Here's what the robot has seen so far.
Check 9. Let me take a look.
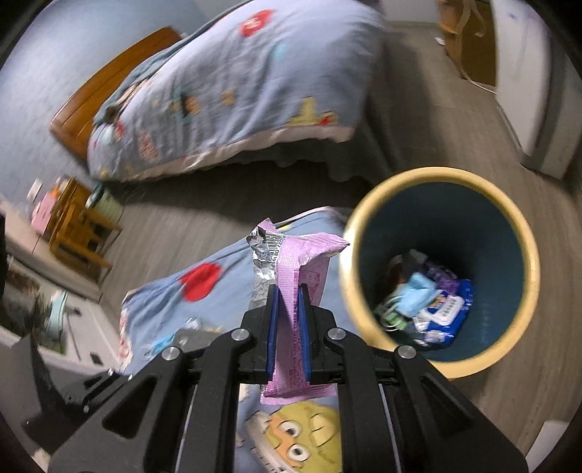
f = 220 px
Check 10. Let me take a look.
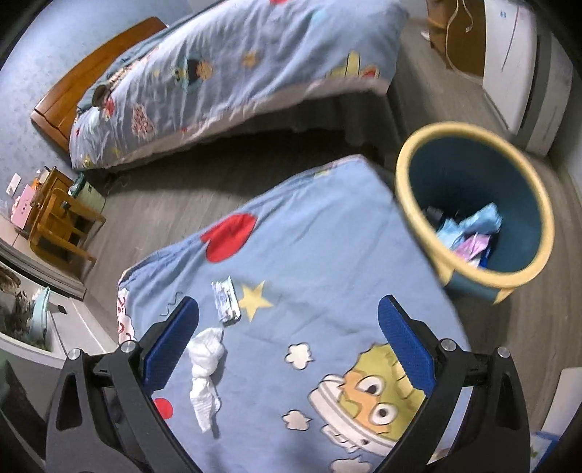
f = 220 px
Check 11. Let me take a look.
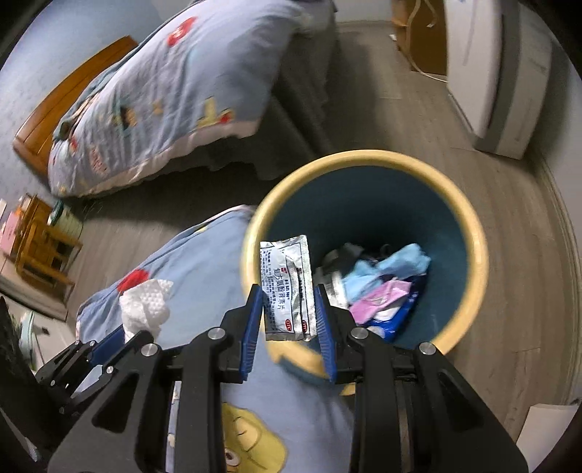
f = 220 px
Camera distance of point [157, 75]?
303 mm

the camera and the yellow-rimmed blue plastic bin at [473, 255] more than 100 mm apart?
yes

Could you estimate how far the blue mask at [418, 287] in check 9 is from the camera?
333 mm

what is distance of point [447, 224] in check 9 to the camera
295 mm

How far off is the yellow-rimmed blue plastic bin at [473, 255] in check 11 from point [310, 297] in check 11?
180 mm

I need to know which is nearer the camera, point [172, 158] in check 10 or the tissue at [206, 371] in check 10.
the tissue at [206, 371] in check 10

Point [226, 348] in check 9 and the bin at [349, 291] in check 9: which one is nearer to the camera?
point [226, 348] in check 9

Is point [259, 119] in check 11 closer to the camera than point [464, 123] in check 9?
yes

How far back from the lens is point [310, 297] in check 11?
119 mm

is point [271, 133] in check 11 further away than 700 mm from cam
no

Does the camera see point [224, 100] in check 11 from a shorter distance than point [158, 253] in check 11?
yes

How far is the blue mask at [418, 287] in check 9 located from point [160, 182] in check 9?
1368 mm

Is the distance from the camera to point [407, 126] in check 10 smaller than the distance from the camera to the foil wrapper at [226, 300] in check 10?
no

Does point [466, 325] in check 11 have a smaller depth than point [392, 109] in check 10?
yes

